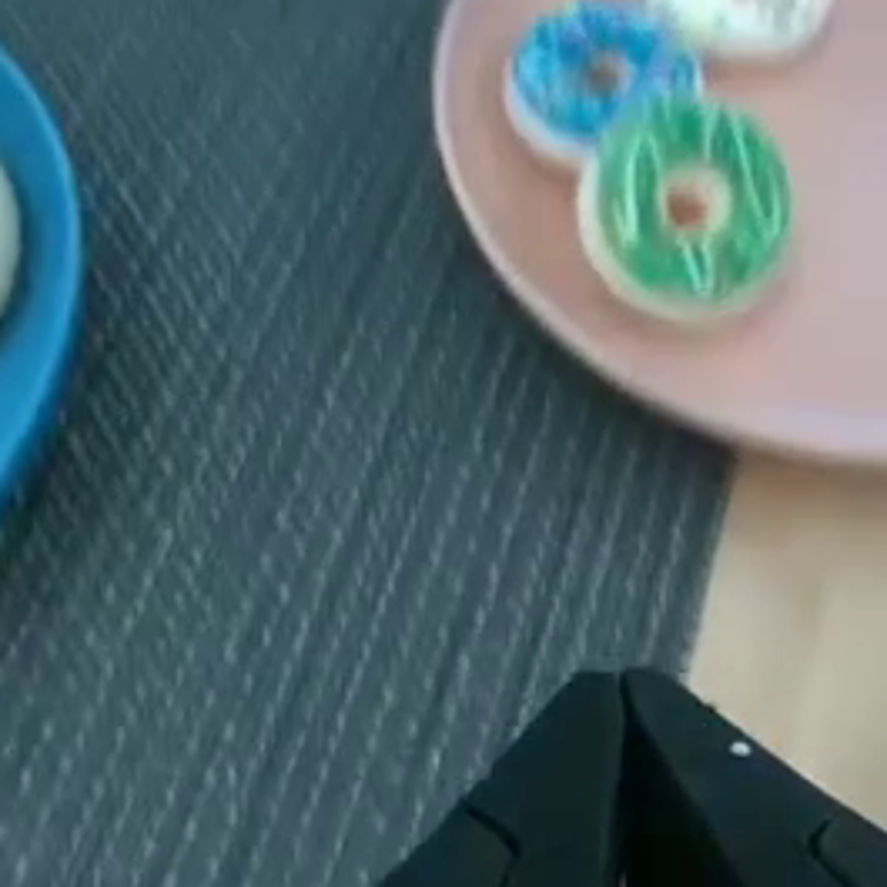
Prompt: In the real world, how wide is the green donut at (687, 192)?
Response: 1.8 in

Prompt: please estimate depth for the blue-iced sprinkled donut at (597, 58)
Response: It's about 9.7 in away.

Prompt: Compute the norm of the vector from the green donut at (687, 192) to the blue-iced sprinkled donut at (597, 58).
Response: My estimate is 1.7 in.

